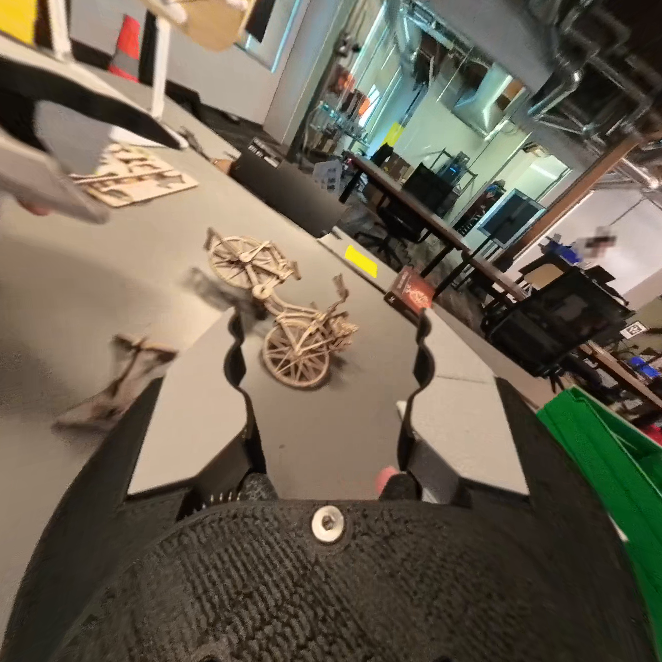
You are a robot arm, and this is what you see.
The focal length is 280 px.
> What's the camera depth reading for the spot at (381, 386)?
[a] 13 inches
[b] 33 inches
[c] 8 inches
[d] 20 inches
a
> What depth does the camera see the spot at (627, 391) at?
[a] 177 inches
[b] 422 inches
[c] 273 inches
a
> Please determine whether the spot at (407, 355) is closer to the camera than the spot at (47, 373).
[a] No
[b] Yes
a
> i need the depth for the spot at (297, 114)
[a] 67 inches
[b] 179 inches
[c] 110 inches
b
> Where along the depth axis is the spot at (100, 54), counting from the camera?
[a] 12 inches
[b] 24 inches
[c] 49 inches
c
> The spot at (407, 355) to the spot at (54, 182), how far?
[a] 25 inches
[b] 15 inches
b
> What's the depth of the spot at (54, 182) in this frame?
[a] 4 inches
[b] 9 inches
a
